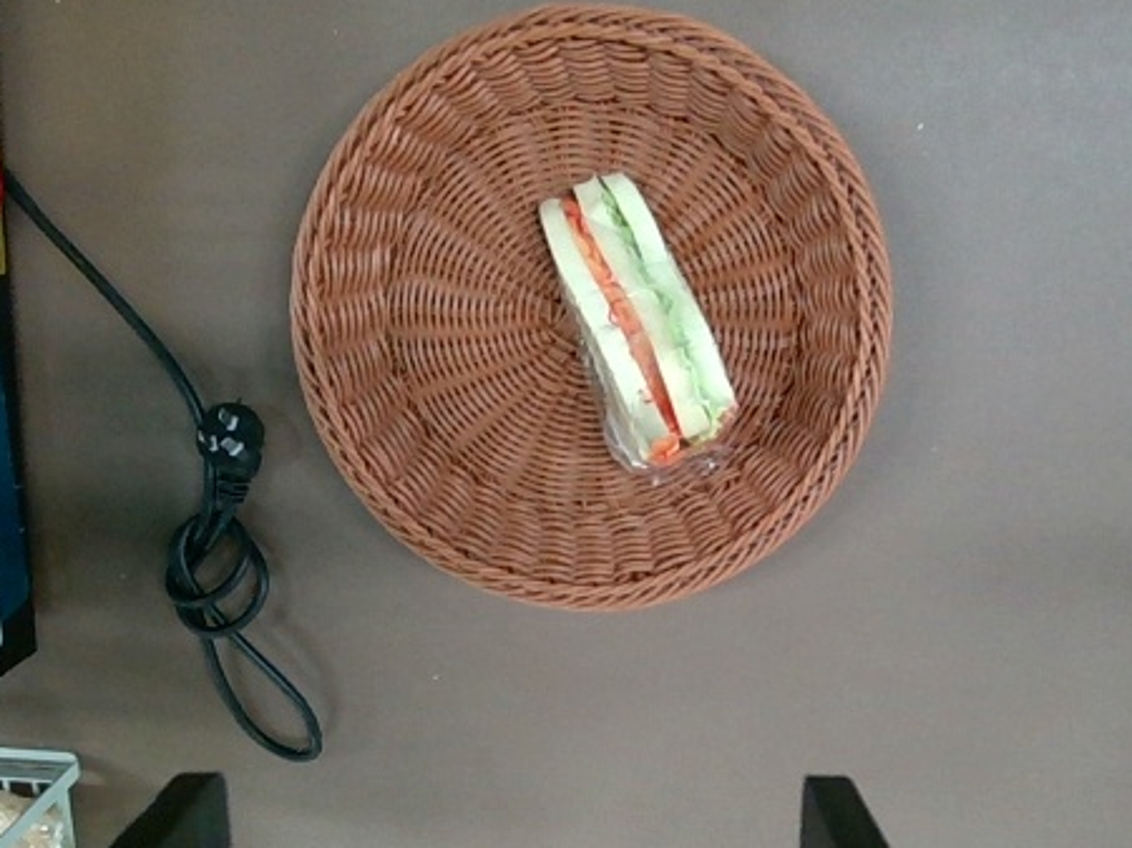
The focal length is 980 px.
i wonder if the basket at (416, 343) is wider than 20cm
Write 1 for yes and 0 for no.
1
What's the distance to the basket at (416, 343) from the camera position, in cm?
Roughly 52.4cm
